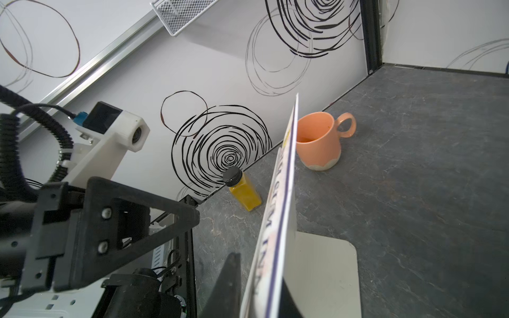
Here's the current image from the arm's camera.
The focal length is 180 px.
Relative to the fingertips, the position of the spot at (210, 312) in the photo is lower.
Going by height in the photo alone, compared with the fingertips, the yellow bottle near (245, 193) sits higher.
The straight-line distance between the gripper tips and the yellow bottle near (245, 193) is 0.294 meters.
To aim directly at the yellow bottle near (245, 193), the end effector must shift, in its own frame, down.
